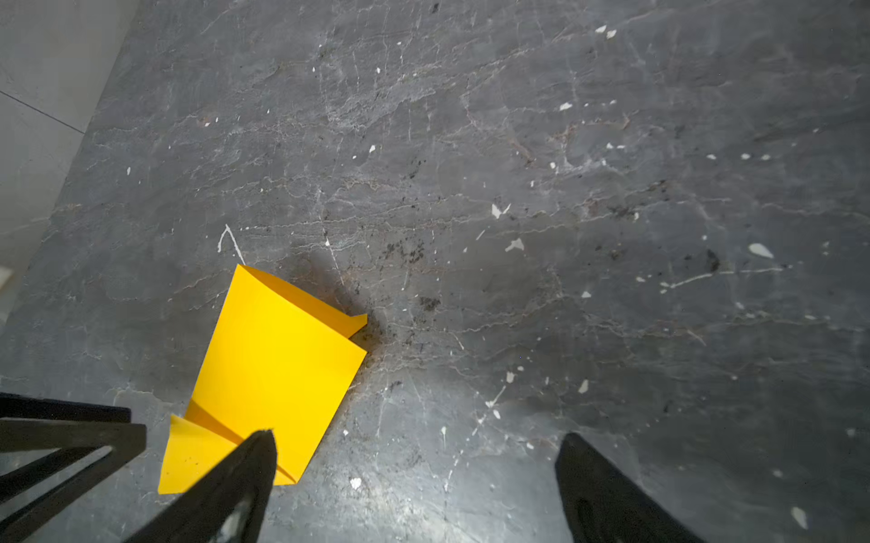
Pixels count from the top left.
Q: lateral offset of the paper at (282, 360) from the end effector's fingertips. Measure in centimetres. 8.2 to the left
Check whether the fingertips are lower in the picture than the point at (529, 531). no
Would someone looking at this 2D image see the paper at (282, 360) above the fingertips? yes
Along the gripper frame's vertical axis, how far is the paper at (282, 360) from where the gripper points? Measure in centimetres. 4.6 down
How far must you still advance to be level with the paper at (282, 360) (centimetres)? 8.8
